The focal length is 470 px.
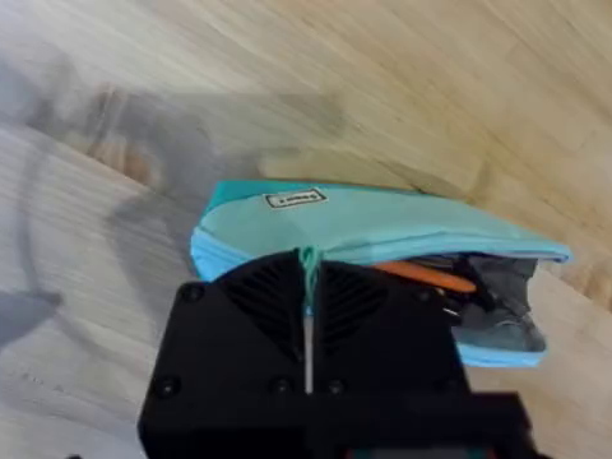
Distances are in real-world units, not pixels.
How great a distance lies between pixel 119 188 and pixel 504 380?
34.0 centimetres

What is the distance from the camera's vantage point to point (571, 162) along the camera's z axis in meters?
0.379

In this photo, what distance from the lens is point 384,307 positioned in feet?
0.461

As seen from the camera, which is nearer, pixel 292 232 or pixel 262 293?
pixel 262 293

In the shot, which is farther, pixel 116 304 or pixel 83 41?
pixel 116 304

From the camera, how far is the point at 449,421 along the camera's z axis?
0.098 m

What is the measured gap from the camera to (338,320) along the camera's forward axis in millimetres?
137

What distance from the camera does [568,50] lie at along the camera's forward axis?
360mm

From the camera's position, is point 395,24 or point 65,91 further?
point 395,24

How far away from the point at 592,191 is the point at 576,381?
0.171 m

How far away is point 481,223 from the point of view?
9.97 inches

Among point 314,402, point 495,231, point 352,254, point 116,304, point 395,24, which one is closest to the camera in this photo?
point 314,402

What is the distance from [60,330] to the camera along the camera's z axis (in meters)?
0.289

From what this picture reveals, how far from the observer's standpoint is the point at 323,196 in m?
0.260

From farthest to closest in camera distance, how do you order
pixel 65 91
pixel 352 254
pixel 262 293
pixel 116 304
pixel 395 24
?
pixel 395 24 > pixel 116 304 > pixel 65 91 > pixel 352 254 > pixel 262 293

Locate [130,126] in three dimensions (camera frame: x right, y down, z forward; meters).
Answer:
(-0.106, -0.062, 0.281)

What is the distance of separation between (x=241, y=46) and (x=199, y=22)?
1.12 inches

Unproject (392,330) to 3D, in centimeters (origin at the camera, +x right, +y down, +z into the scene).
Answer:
(2.4, 2.8, 13.0)

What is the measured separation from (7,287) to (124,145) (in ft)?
0.356

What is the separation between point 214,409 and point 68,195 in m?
0.222

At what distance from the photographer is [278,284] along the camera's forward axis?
6.25 inches

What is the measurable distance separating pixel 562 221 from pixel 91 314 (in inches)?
14.34

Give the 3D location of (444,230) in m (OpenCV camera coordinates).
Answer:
(0.070, 0.000, 0.237)
